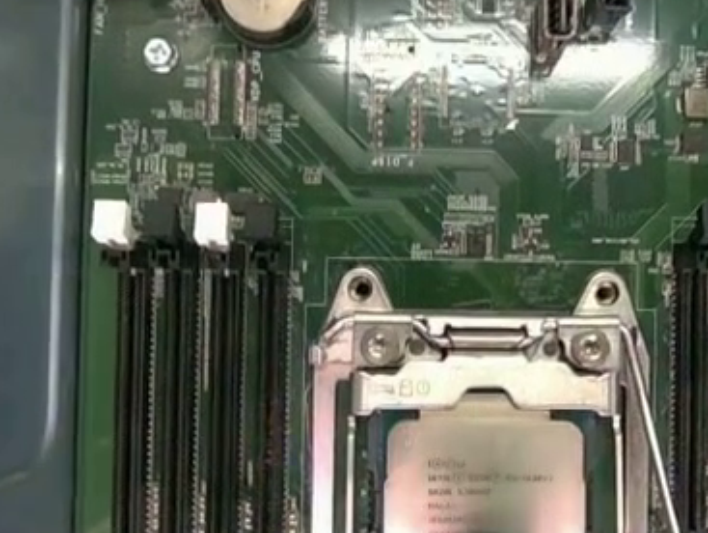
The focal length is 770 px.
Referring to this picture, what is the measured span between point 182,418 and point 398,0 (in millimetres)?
106

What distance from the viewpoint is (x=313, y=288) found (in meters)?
0.176

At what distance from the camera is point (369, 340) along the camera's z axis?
169 millimetres

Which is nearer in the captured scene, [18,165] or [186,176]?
[18,165]

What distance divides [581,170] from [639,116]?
0.74 inches

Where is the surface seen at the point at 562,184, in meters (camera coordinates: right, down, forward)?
(0.048, -0.019, 0.173)

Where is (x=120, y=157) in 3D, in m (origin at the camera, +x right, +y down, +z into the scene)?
(-0.052, -0.025, 0.181)

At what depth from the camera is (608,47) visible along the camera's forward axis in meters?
0.174

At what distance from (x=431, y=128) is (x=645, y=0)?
5.9 centimetres

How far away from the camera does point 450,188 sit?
0.574ft

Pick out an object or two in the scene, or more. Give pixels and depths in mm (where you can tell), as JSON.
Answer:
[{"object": "motherboard", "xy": [413, 145], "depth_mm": 176}, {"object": "socket", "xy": [350, 454], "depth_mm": 170}, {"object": "cpu", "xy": [483, 495], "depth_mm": 163}, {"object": "thin wire lever", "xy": [658, 472]}]

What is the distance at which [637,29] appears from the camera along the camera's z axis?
0.174 metres

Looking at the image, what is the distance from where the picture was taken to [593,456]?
6.54 inches

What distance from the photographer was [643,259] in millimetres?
170

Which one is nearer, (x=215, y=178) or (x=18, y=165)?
(x=18, y=165)

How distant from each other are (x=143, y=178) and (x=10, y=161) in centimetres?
3.1

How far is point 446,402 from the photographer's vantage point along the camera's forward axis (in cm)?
16.5
